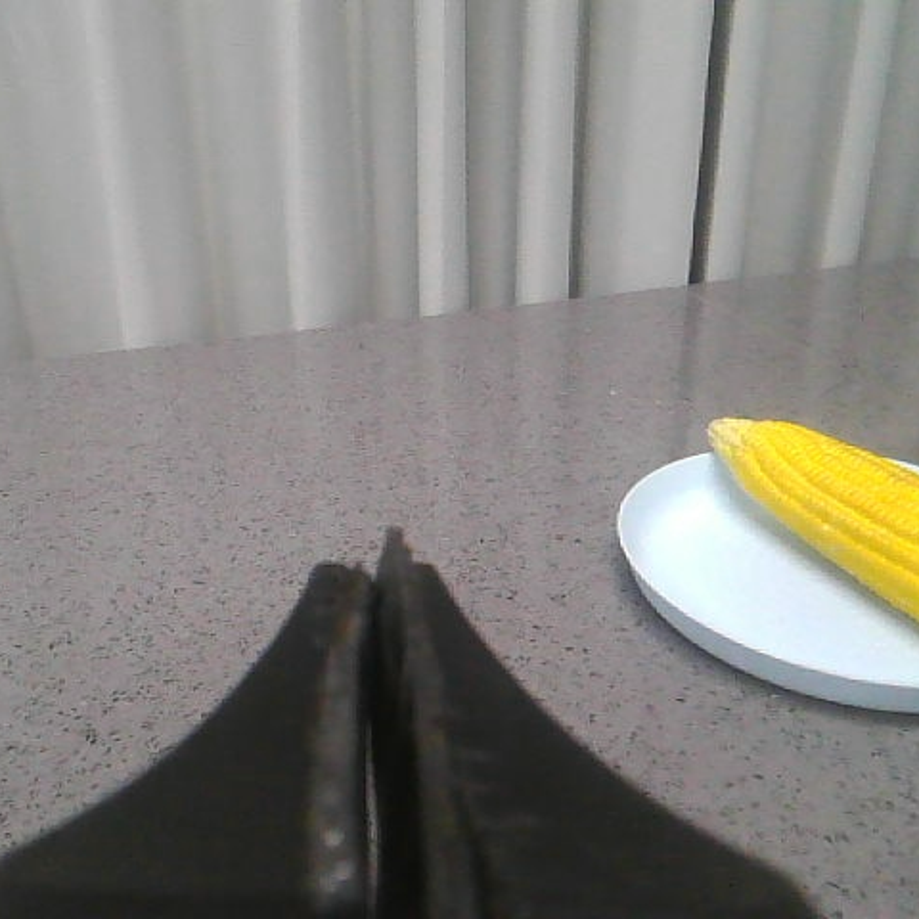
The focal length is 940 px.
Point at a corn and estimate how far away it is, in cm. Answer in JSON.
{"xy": [906, 535], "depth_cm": 36.8}
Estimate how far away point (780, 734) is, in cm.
32.8
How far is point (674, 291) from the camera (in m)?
0.807
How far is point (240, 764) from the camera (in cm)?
7.2
